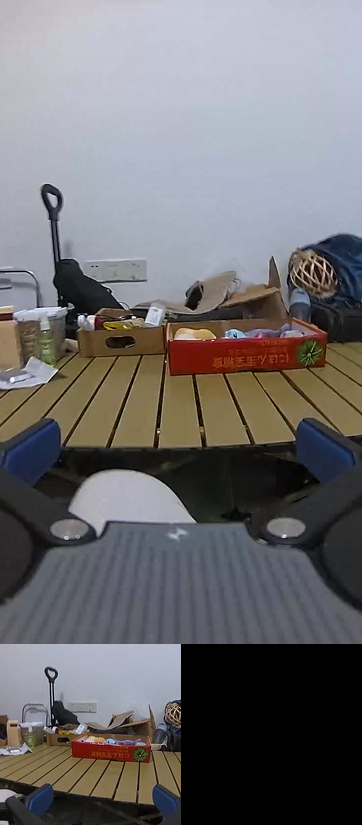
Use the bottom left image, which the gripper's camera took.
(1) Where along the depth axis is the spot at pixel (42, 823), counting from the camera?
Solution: 6cm from the camera.
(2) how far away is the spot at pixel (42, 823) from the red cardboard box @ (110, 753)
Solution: Just about 64cm.
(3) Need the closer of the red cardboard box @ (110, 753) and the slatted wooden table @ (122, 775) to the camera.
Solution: the slatted wooden table
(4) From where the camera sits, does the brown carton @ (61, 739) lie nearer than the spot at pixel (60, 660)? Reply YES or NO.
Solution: YES
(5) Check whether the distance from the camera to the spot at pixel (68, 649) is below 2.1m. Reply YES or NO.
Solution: YES
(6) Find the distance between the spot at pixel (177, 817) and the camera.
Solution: 7cm from the camera.
